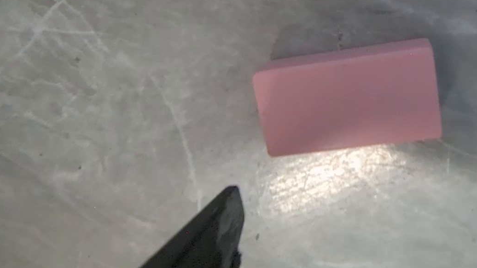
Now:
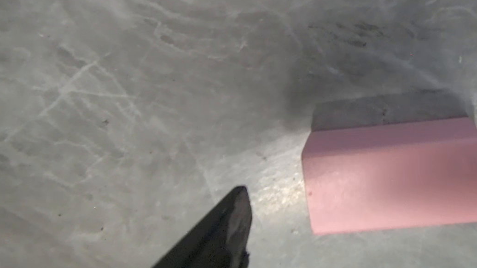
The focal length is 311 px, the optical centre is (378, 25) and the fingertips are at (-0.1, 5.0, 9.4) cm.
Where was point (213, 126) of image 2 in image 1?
[176, 59]
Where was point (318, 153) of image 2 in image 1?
[271, 79]
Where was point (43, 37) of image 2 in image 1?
out of view
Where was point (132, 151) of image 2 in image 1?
[102, 87]
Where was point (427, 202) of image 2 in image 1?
[382, 124]
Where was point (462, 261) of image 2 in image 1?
[430, 193]
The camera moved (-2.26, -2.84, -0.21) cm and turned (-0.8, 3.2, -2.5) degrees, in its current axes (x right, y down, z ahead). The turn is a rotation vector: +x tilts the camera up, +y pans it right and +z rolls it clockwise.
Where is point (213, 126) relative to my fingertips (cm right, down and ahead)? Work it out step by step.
Same point in image 1: (176, 59)
Lens distortion: small
Without the rotation = (176, 59) rotated by (0.8, -3.2, 2.5) degrees = (149, 46)
Parallax in y = 46 - 126 = -80 px
Pixels from centre = 46 - 25 = 21 px
Depth = (focal length * move down - pixels from centre * move ahead) / parallax = (311 * (-2.84) - 21 * (-0.21)) / (-80) = (-883.24 - (-4.41)) / (-80) = -878.83 / (-80) = 11.0 cm
Right of the camera ~ -5.8 cm
Down from the camera ~ 3.3 cm
Offset = (right, down, depth) - fingertips = (-5.8, 3.3, 11.0) - (-0.1, 5.0, 9.4) = (-5.7, -1.7, 1.6) cm
Between the fingers? no
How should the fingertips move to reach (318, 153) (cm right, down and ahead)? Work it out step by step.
Same point in image 1: (271, 79)
Lens distortion: small
Without the rotation = (271, 79) rotated by (0.8, -3.2, 2.5) degrees = (249, 70)
Parallax in y = 70 - 153 = -83 px
Pixels from centre = 70 - 25 = 45 px
Depth = (focal length * move down - pixels from centre * move ahead) / parallax = (311 * (-2.84) - 45 * (-0.21)) / (-83) = (-883.24 - (-9.45)) / (-83) = -873.79 / (-83) = 10.5 cm
Right of the camera ~ -2.0 cm
Down from the camera ~ 4.1 cm
Offset = (right, down, depth) - fingertips = (-2.0, 4.1, 10.5) - (-0.1, 5.0, 9.4) = (-1.9, -0.9, 1.1) cm
Between the fingers? maybe
